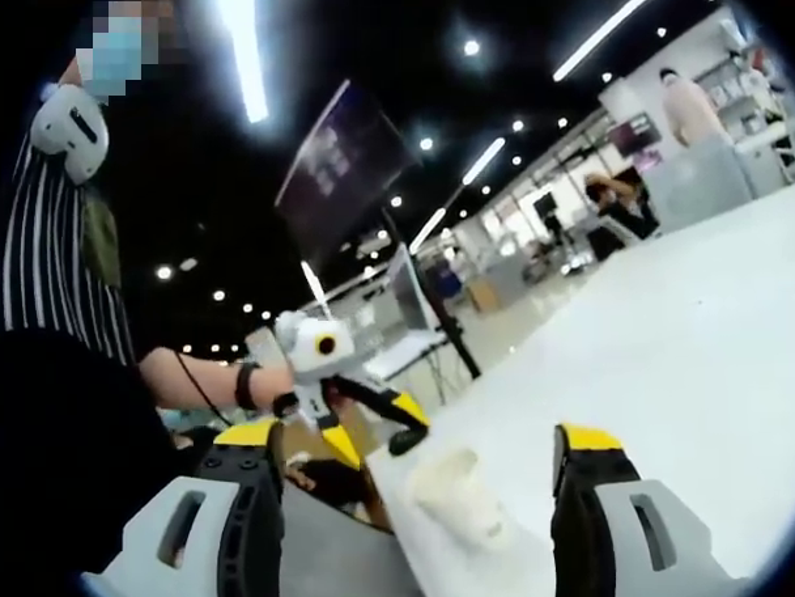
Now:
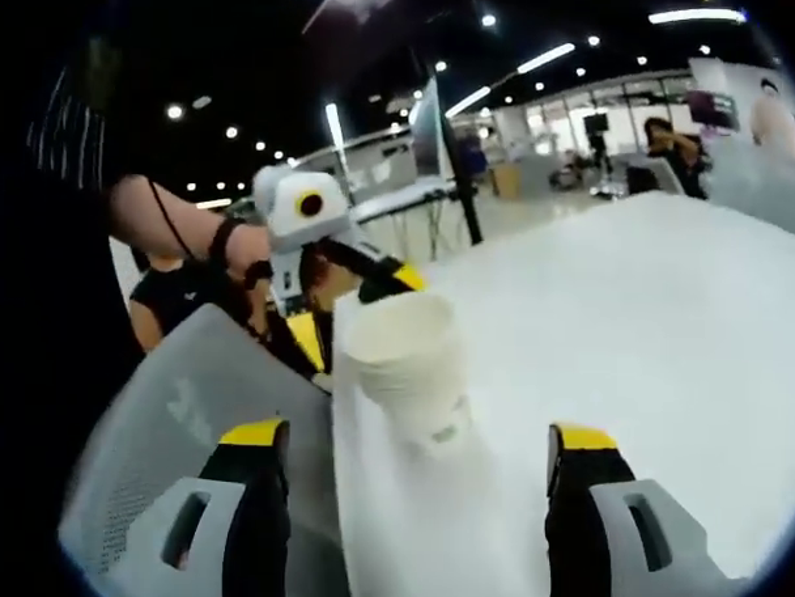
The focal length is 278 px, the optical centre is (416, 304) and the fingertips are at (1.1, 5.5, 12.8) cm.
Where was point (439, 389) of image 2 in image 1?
[481, 499]
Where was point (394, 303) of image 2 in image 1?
[424, 458]
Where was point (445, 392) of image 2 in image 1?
[485, 500]
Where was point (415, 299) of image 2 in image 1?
[442, 455]
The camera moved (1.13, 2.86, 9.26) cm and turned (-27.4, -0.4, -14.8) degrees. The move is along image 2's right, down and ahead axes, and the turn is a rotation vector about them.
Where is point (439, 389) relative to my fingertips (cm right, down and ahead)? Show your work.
Same point in image 1: (481, 499)
Lens distortion: too large to triangulate
Depth ~ 15.1 cm
Right of the camera ~ 1.3 cm
Down from the camera ~ 4.8 cm
From the fingertips = (right, down, depth) - fingertips = (1.3, 4.8, 15.1) - (1.1, 5.5, 12.8) = (0.2, -0.7, 2.3) cm
Between the fingers? no
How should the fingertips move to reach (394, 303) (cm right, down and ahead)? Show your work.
Same point in image 1: (424, 458)
Lens distortion: too large to triangulate
Depth ~ 18.3 cm
Right of the camera = (x - centre x) * depth / focal length = (394 - 416) * 18.3 / 278 = -1.4 cm
Down from the camera = (y - centre y) * depth / focal length = (303 - 304) * 18.3 / 278 = -0.1 cm
From the fingertips = (right, down, depth) - fingertips = (-1.4, -0.1, 18.3) - (1.1, 5.5, 12.8) = (-2.5, -5.6, 5.5) cm
Between the fingers? no
